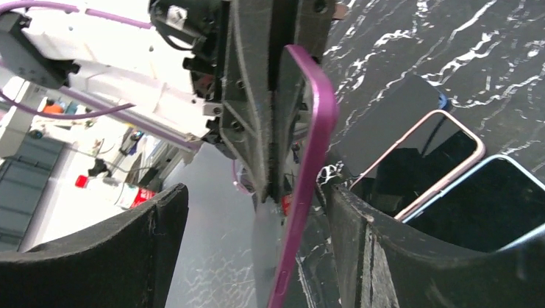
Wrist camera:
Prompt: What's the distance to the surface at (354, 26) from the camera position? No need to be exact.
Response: ~56 centimeters

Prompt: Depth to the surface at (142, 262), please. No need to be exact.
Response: ~9 centimeters

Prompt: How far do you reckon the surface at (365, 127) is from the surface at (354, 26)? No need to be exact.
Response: ~22 centimeters

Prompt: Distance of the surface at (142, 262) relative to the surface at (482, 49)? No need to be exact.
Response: ~41 centimeters

